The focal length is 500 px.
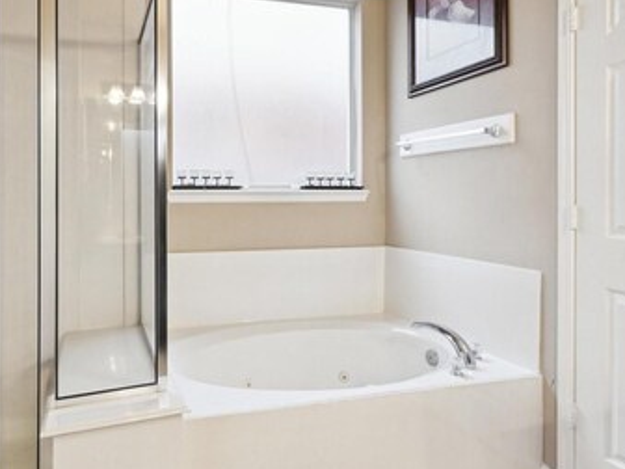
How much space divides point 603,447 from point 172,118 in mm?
2224

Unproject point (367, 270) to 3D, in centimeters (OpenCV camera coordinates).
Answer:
(28, 20, 299)

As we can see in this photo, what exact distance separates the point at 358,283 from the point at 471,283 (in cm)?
70

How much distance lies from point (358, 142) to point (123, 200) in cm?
161

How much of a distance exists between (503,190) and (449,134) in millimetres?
382

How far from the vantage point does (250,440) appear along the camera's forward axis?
163cm

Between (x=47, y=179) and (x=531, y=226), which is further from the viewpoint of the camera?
(x=531, y=226)

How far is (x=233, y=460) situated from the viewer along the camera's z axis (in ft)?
5.29

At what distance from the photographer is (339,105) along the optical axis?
299 cm

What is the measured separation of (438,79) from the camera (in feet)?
8.39

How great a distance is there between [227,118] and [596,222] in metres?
1.71

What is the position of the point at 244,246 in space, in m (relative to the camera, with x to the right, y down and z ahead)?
(-0.38, 0.06, 2.67)

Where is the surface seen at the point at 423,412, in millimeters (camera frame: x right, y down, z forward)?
(366, 621, 1926)

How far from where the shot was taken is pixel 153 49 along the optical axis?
1630mm

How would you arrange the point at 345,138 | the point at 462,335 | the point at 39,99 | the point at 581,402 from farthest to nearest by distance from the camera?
the point at 345,138, the point at 462,335, the point at 581,402, the point at 39,99

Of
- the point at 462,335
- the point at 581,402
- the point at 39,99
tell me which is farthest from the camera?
the point at 462,335

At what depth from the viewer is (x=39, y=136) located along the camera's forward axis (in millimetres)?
1546

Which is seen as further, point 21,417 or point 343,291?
point 343,291

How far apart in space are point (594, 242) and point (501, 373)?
60cm

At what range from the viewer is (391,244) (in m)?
3.00

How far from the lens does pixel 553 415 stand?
2.13 meters

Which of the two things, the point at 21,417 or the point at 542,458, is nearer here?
the point at 21,417

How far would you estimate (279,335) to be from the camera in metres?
2.55
